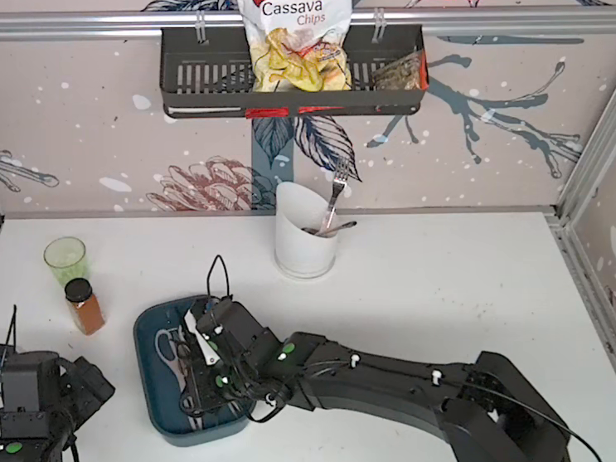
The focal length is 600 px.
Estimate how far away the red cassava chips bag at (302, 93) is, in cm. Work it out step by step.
Edges: (254, 94), (351, 92)
Real size ≈ 14.6 cm
Size in the image = √((351 − 254)² + (94 − 92)²) = 97 px
Distance from the camera = focal length × real size ÷ size in the image = 600 × 14.6 ÷ 97 = 90.3 cm
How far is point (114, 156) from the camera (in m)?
1.187
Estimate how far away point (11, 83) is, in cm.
106.1
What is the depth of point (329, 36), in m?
0.875
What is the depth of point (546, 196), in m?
1.249
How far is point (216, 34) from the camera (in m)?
0.931
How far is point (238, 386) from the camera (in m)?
0.757
